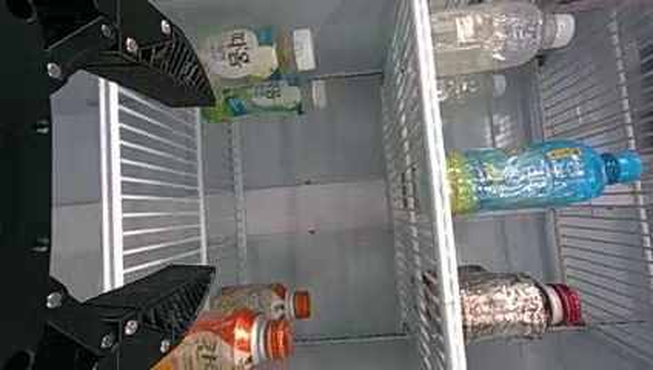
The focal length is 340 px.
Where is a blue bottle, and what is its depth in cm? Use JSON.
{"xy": [553, 173], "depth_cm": 30.7}
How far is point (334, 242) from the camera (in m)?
0.611
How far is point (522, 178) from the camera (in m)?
0.310
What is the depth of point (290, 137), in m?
0.634
